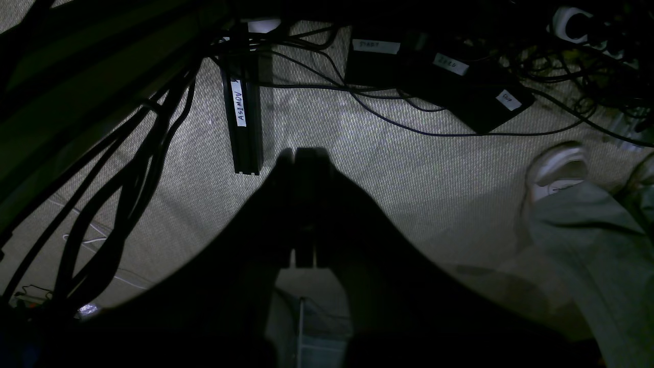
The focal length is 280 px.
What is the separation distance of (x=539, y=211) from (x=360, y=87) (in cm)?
65.3

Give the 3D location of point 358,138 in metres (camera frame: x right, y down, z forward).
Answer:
(0.081, -0.120, 0.727)

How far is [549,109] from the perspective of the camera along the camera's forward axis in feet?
2.157

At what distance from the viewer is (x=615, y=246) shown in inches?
27.89

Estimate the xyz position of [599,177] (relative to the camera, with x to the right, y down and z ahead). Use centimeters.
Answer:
(76.0, -1.9, 77.3)

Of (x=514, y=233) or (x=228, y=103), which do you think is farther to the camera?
(x=514, y=233)

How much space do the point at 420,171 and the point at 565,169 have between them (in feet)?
1.230

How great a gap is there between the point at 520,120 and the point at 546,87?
8.5cm

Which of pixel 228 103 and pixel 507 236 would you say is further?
pixel 507 236

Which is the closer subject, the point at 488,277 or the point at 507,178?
the point at 507,178

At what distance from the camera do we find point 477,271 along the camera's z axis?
1.067 meters

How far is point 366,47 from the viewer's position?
1.809 ft

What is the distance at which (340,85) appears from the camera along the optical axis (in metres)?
0.645

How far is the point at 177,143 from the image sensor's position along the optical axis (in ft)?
2.453

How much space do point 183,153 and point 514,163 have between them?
2.972 feet

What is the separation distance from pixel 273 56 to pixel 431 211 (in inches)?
24.98

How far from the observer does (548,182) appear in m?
0.767

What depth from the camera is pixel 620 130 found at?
0.685 meters

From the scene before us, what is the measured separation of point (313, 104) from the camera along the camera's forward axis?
676 mm

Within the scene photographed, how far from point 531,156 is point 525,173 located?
5.5 cm

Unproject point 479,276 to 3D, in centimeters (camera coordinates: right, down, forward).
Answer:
(59.1, 35.8, 108.7)
